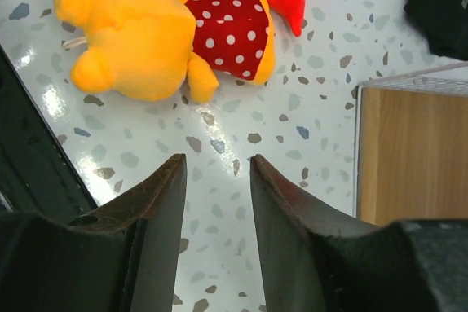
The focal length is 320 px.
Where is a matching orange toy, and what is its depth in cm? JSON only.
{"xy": [152, 39], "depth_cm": 25.5}
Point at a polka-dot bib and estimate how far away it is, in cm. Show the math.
Pixel: (231, 39)
Edges: (193, 42), (267, 31)
Apparent span = √((267 - 193)² + (42 - 31)²) = 75 px
Real span ≈ 6.9 cm
Distance from the camera = focal length × real span / apparent span = 320 × 6.9 / 75 = 29.4 cm
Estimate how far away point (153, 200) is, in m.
0.089
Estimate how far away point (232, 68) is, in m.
0.305
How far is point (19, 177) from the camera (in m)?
0.302
